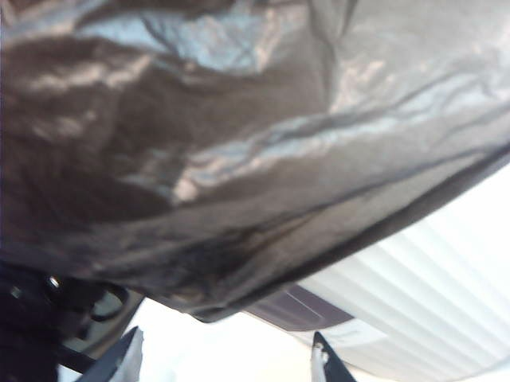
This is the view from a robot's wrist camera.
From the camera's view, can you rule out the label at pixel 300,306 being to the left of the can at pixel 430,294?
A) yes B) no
B
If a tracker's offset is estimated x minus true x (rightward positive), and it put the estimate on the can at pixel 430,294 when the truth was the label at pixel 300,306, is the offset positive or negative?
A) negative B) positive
B
